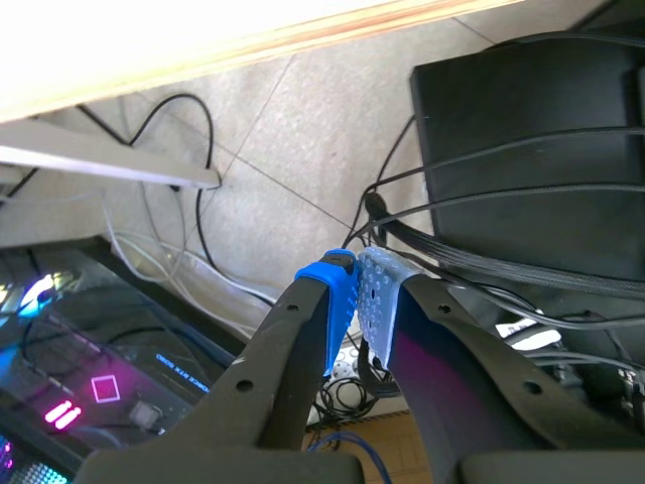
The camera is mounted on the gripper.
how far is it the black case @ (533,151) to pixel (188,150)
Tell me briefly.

Best guess: 71.3 cm.

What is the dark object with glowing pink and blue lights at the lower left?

It looks like a computer case with lit parts inside.

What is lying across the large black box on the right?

Several dark cables are lying across the black box.

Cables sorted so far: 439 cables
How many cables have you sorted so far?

I have sorted 439 cables so far.

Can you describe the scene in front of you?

I'm looking down at a tiled floor with many black and white cables running over it, and my two gripper fingers, one tipped in blue and one in a clear-looking material, are in the middle. A dark box is on the right, a computer with colourful lights is at the lower left, and the edge of a pale wooden surface is at the top.

